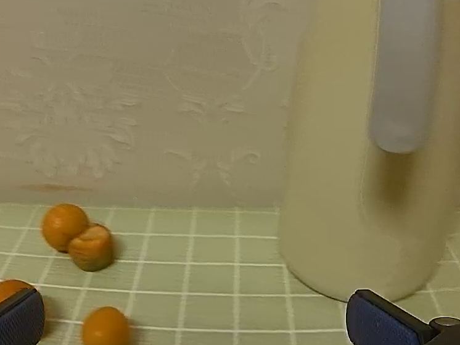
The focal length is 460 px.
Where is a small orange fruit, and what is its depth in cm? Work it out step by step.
Pixel: (65, 222)
Edge pixels: (47, 242), (79, 207)
Span in the image = sqrt((79 - 47)^2 + (242 - 207)^2) = 47 px
Real span ≈ 3.9 cm
Distance = focal length * real span / span in the image = 460 * 3.9 / 47 = 38.2 cm
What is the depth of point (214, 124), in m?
0.40
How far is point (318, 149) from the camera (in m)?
0.27
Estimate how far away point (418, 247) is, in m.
0.27
